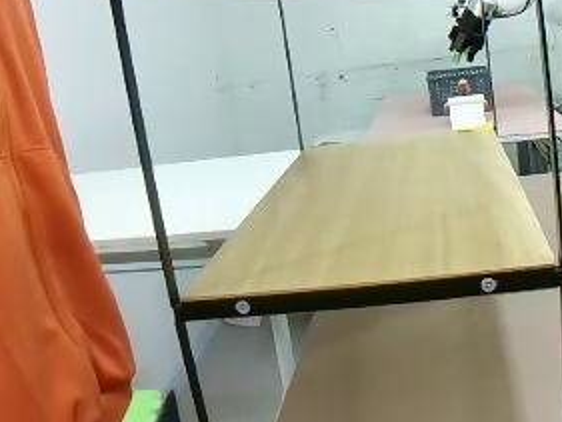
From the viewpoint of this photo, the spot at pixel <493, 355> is 58.2 cm away.
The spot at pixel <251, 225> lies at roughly 49.6 cm from the camera.
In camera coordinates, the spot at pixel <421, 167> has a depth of 57.8 cm.
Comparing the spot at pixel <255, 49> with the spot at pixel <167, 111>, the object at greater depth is the spot at pixel <255, 49>.
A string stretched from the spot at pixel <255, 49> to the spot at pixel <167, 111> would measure 89.0 cm.
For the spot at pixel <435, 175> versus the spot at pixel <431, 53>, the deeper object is the spot at pixel <431, 53>.
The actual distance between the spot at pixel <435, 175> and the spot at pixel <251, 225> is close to 15.5 cm.
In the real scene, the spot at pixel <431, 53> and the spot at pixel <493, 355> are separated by 311.6 cm, point to point.
